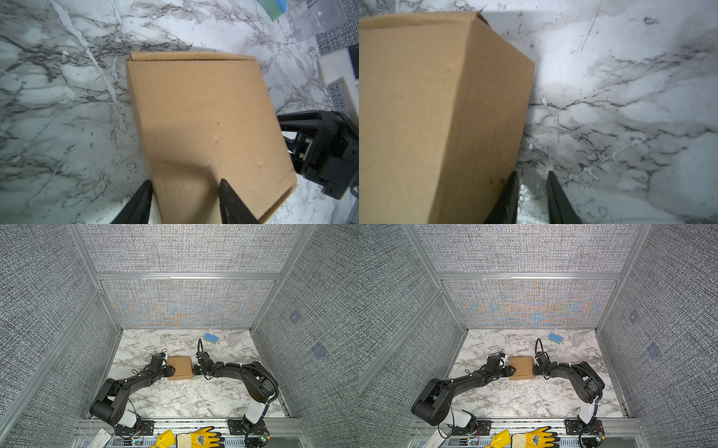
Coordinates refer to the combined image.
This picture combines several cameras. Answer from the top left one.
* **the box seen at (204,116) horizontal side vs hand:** right
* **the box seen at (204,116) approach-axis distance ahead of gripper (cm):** 3.7
